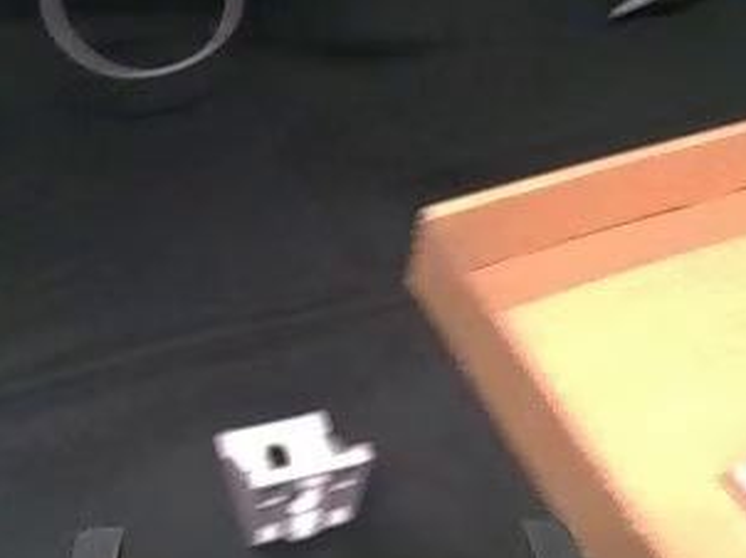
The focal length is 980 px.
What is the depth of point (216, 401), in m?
0.340
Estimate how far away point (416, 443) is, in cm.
33.2
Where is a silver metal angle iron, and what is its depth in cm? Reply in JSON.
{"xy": [295, 477], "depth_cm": 27.6}
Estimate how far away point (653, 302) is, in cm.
37.9
